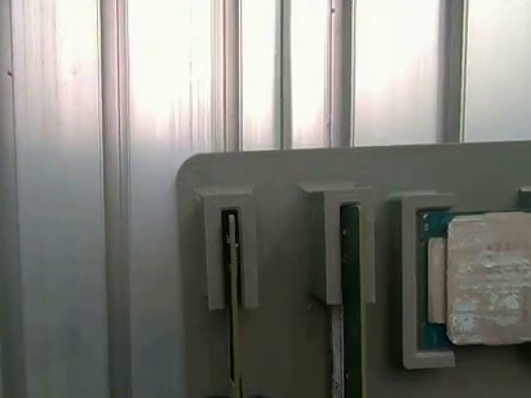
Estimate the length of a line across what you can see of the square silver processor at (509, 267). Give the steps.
Physical span ≈ 4.2 cm
Endpoints: (509, 212), (509, 344)
Span in pixels = 344 - 212 = 132 px
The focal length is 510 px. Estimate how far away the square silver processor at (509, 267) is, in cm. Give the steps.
Depth = focal length × physical span / span in pixels = 510 × 4.2 / 132 = 16.2 cm
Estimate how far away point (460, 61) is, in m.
0.177
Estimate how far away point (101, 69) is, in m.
0.177
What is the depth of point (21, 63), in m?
0.176
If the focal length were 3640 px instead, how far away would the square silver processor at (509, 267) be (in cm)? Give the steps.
Depth = focal length × physical span / span in pixels = 3640 × 4.2 / 132 = 115.8 cm
